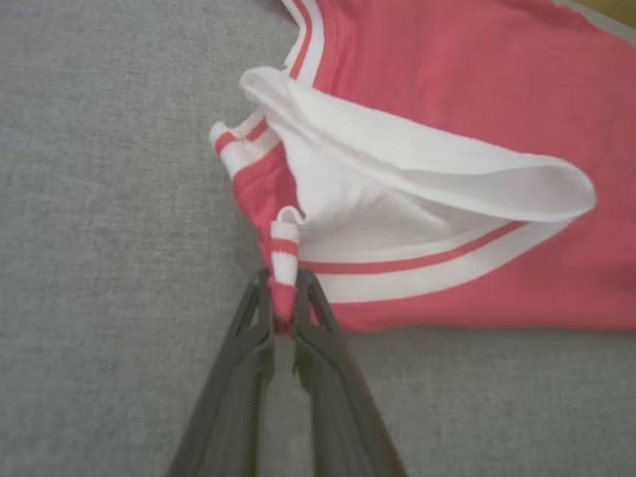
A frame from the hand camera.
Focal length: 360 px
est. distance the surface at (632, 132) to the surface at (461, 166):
20cm.
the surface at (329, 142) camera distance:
13cm.
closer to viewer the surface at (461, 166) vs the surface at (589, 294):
The surface at (461, 166).
